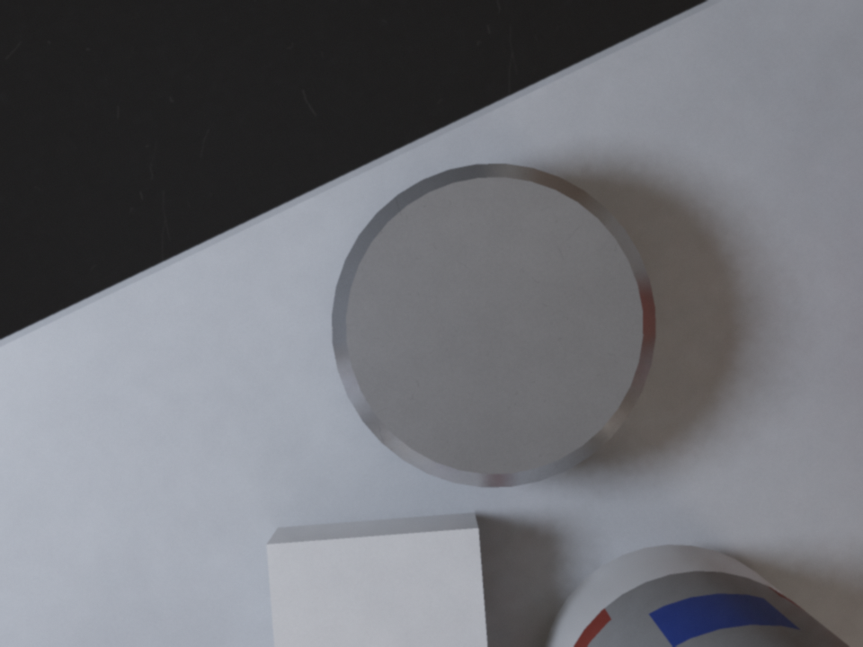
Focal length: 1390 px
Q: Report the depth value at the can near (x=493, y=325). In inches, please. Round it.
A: Approximately 14 in
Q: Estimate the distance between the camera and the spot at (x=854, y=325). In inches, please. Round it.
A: Approximately 16 in
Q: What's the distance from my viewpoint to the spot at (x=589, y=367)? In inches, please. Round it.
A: Approximately 14 in
